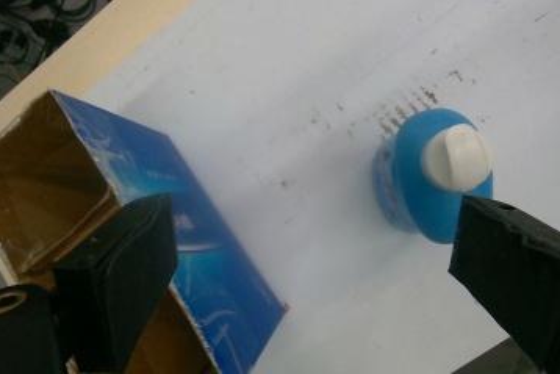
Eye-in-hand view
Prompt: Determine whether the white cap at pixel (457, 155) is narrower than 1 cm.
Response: no

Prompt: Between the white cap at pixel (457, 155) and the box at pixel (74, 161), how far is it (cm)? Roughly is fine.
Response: 34 cm

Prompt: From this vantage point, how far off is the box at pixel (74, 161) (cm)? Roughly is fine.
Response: 34 cm

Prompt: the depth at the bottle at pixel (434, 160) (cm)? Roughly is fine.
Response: 17 cm

